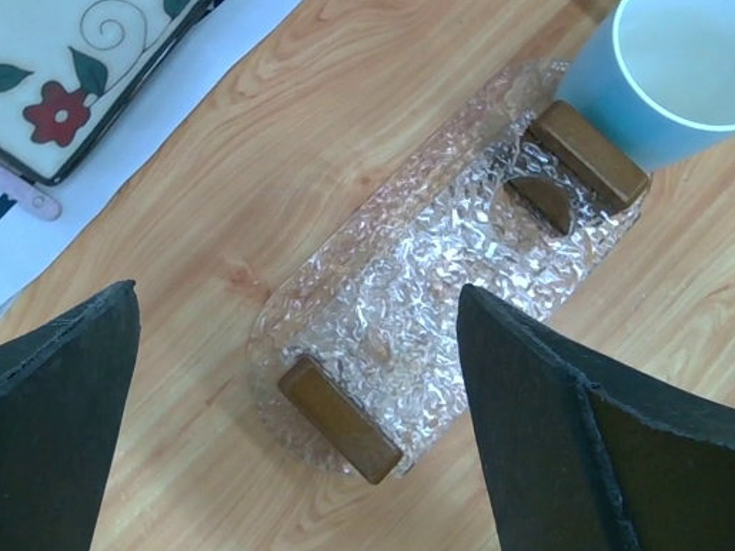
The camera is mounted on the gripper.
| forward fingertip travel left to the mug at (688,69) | 18 cm. |
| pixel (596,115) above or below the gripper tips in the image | Above. |
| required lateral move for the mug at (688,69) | Right. |
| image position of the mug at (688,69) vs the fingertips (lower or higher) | Higher. |
